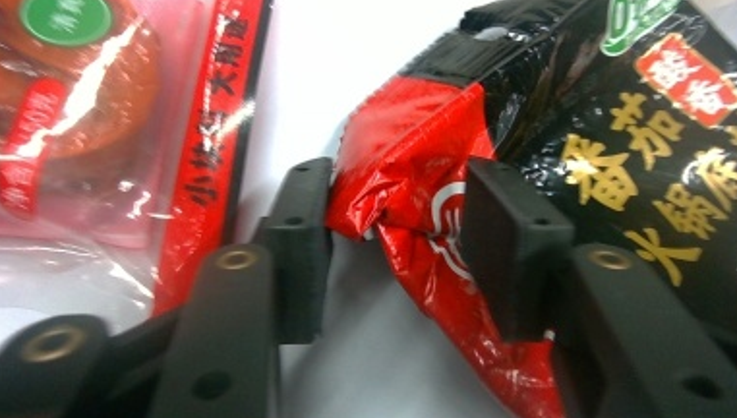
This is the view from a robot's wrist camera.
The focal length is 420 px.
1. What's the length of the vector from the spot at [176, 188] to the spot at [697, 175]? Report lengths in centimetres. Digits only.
14.0
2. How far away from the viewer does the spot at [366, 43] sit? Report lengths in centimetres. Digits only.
13.7
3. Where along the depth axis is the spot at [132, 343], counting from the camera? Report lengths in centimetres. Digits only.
6.2
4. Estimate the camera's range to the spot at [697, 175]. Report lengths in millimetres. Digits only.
118
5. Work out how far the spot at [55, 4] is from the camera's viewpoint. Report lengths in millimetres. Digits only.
95
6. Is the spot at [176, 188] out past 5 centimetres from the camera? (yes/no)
Yes.
